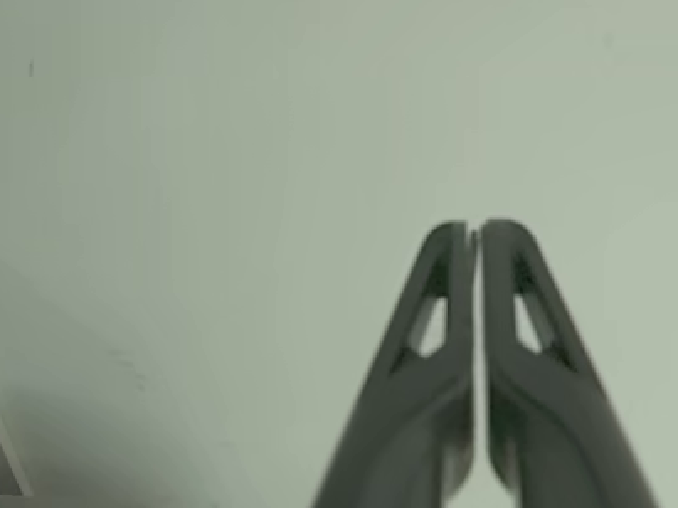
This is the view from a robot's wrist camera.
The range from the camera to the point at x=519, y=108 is 0.585m.
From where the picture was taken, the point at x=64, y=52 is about 0.611m away.
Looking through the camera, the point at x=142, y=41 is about 0.597m away.
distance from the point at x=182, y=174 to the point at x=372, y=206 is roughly 0.149m
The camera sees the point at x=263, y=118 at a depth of 0.619m.
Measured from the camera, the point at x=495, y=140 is 0.602m away.
